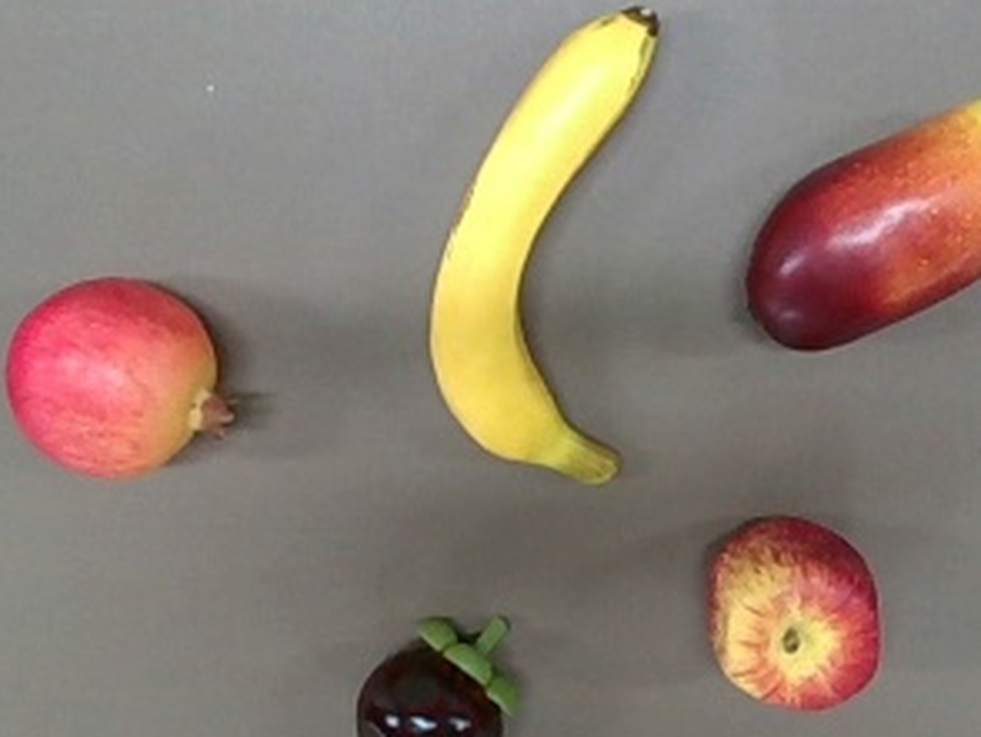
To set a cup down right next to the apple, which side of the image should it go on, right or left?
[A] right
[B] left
A
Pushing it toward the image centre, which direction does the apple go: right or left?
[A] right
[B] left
B
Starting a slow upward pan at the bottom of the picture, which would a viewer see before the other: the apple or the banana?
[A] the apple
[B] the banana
A
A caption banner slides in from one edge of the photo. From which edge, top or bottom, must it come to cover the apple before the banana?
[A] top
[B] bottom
B
